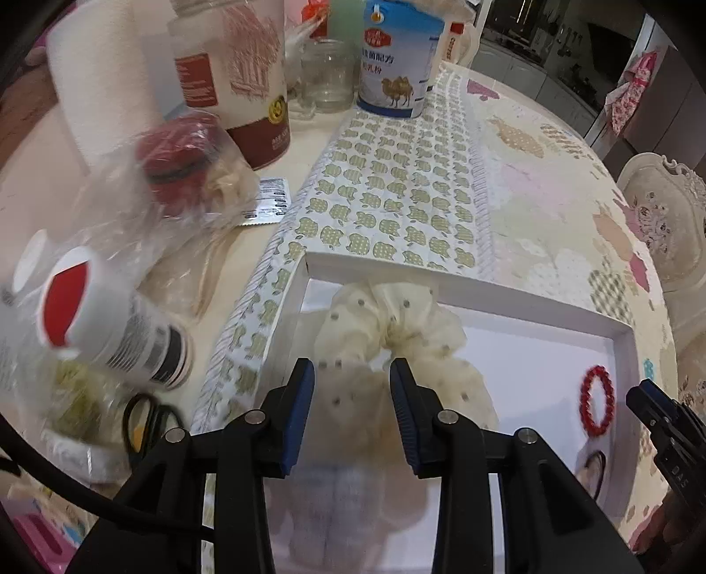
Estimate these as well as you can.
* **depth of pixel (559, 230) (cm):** 25
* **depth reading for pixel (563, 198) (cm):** 28
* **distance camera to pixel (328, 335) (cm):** 13
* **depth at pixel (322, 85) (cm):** 29
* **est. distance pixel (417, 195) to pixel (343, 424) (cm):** 21
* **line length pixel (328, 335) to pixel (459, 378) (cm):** 8
